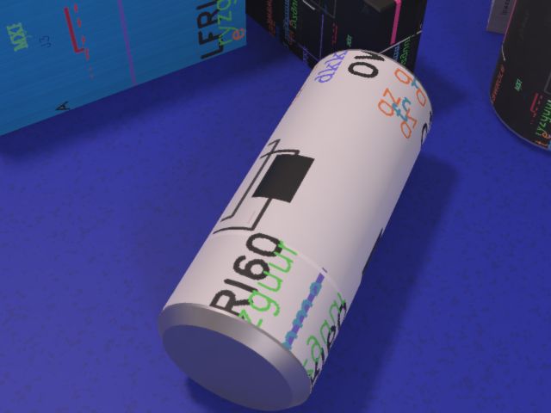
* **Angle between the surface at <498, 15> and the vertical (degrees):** 0°
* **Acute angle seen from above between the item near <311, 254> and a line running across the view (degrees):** 66°
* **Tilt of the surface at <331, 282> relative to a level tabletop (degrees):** 51°
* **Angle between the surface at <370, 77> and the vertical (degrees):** 84°
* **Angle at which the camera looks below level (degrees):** 51°
